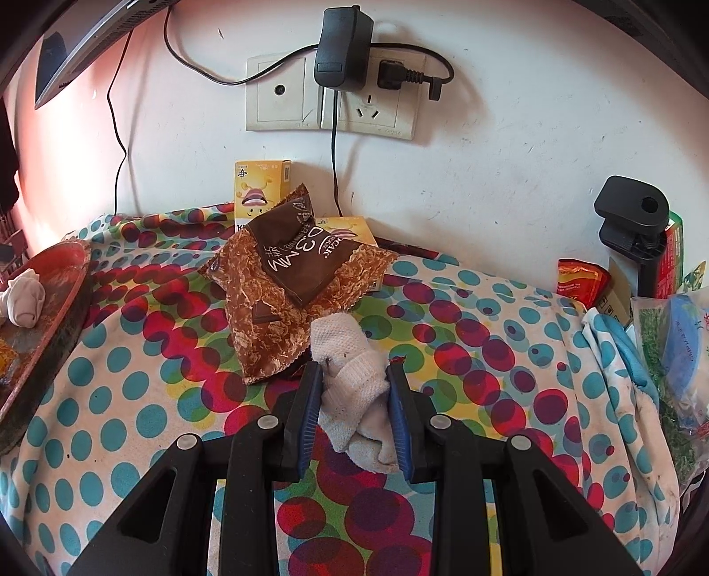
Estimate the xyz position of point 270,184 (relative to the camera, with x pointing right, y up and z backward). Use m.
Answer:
(-0.077, 0.109, -0.228)

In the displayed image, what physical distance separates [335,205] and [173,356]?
8.08 inches

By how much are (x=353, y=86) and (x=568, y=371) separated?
0.275 metres

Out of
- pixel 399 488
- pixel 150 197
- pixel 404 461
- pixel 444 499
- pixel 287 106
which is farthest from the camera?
pixel 150 197

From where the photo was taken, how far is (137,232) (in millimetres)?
259

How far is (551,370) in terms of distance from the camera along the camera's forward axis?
16.5 centimetres

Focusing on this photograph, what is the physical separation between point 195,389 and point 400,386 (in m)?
0.128

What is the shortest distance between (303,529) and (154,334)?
0.566 ft

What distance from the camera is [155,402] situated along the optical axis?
13.1cm

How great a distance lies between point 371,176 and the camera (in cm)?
24.0

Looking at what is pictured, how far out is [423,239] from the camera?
268 mm

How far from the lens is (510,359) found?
0.589 ft

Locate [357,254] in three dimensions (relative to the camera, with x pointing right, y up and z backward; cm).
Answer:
(0.2, 2.8, -16.2)

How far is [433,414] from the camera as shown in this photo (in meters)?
0.084

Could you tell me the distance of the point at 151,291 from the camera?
18.2cm

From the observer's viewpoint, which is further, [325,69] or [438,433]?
[325,69]

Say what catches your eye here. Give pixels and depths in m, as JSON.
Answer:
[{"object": "desk", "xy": [132, 398], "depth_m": 0.129}, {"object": "white sock", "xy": [355, 385], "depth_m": 0.103}]

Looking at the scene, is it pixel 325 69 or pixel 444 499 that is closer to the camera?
pixel 444 499
